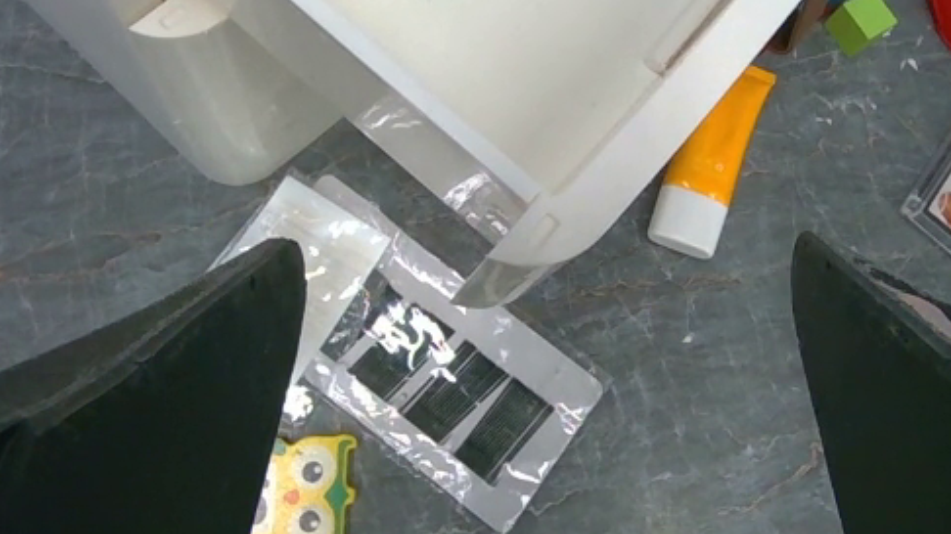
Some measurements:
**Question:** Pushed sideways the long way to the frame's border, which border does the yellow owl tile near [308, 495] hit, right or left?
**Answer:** Right.

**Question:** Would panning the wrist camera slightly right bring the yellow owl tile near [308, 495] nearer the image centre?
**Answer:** No.

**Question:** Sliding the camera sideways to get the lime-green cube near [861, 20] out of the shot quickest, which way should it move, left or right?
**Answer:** Left.

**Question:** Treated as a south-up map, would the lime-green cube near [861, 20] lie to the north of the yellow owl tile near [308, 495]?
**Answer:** No.

